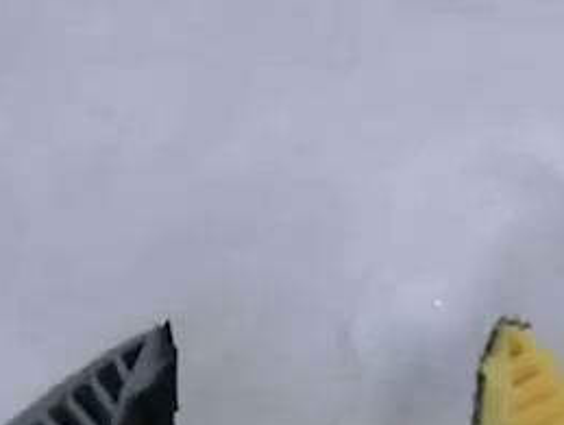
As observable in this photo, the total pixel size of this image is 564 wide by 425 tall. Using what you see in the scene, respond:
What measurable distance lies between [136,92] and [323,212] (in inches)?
1.58

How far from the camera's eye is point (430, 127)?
0.169 metres

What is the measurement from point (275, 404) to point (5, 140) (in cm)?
7.5

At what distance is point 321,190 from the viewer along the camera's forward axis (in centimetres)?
17.7

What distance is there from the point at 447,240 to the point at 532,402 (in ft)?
0.219

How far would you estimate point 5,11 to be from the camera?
17.2 centimetres

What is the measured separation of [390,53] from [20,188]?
7.5 centimetres

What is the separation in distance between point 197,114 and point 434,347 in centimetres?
6.3

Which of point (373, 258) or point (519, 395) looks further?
point (373, 258)

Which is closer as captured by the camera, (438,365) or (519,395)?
(519,395)

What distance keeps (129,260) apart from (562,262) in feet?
0.266

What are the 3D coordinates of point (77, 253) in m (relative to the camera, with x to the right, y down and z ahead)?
(-0.040, 0.008, 0.192)

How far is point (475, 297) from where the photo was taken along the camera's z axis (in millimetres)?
182

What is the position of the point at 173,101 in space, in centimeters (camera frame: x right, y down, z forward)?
(-1.9, -2.0, 17.5)

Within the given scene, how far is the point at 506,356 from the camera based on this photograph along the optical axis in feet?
0.398

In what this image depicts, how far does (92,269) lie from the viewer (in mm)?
193

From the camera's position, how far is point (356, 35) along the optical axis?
6.45 inches

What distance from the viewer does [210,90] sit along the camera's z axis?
0.172 metres

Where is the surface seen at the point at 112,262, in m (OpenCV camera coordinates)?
(-0.033, 0.010, 0.192)

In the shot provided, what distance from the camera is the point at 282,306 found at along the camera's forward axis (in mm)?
190
